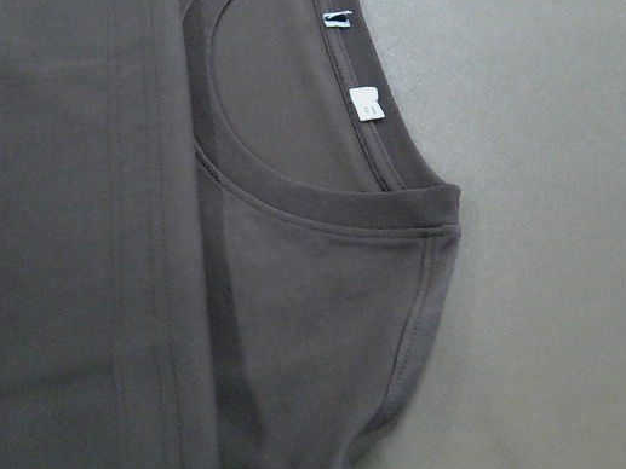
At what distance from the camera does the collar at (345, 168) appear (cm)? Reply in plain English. I'd estimate 25 cm.
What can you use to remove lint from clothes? A lint roller
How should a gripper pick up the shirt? Pinch a fold of the fabric gently and lift slowly so it doesn't stretch.
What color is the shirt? Dark grey
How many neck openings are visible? There is one neck opening visible.
